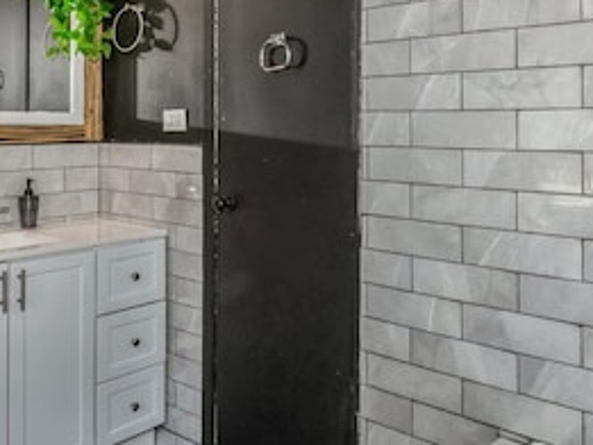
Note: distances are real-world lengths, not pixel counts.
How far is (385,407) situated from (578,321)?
716 millimetres

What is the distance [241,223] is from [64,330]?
0.80m

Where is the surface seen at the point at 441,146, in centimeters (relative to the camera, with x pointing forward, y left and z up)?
(204, -44, 23)

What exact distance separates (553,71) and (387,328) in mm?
950

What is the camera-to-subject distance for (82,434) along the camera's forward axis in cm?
280

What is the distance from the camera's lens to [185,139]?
2891 millimetres

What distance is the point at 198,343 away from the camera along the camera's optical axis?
291 centimetres

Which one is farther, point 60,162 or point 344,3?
point 60,162

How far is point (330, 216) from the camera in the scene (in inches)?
93.4

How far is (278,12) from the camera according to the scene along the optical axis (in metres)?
2.46

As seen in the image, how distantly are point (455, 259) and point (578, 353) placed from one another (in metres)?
0.42

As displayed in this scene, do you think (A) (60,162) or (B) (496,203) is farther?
(A) (60,162)

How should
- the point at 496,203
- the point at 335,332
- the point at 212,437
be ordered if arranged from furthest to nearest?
the point at 212,437 → the point at 335,332 → the point at 496,203

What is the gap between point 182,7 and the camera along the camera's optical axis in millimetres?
2844

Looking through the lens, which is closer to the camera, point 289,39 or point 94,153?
point 289,39

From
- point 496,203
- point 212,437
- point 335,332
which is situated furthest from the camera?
point 212,437

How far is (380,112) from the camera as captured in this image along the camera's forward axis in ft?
7.12

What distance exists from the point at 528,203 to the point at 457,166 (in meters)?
0.24

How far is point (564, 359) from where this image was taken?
1.85m

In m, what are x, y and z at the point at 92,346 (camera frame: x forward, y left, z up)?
(2.80, 0.82, -0.49)

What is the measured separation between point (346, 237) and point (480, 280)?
1.67 ft

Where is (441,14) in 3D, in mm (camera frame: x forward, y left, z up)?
(1989, -438, 628)

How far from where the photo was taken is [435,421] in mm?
2135
